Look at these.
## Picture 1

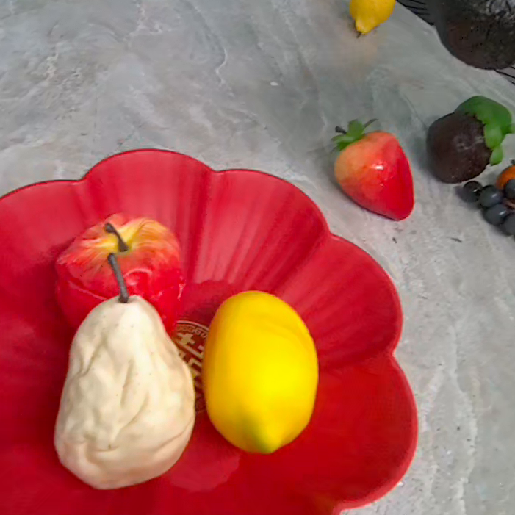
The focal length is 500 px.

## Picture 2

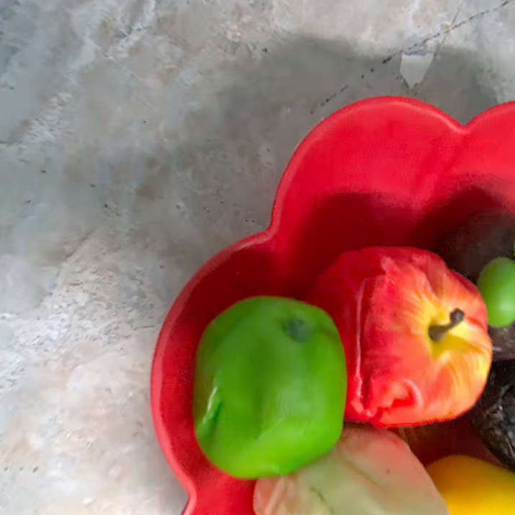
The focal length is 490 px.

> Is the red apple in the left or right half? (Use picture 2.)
Right
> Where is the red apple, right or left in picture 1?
Left
